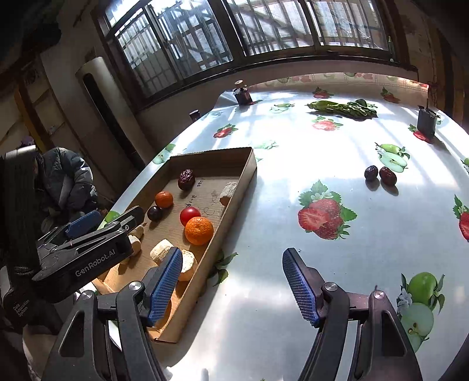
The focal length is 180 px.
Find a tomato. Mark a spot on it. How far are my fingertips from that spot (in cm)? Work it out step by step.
Where the fingertips would meet: pixel (233, 252), depth: about 12.9 cm
Tomato: pixel (191, 212), depth: about 24.0 cm
Ahead = object depth - fingertip depth = 24.0 - 12.9 = 11.1 cm
Right of the fingertips: about -5.6 cm
Down from the fingertips: about -2.3 cm
Total distance = sqrt(ahead^2 + right^2 + down^2) = sqrt(11.1^2 + (-5.6)^2 + (-2.3)^2) = 12.6 cm
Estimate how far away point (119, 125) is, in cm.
146.0
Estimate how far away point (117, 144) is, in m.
1.63
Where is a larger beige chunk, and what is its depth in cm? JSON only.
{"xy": [160, 250], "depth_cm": 19.8}
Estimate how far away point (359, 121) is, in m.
0.31
